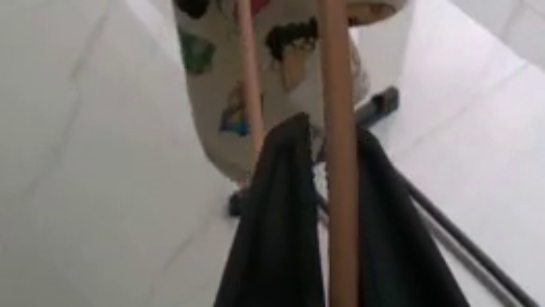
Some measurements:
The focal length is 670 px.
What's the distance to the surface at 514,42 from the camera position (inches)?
56.9 inches

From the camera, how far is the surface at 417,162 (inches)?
51.3 inches

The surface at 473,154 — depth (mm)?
1309 millimetres

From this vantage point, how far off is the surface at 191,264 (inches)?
47.6 inches

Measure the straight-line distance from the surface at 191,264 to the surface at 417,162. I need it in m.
0.471 metres

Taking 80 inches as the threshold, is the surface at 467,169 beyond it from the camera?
Nope

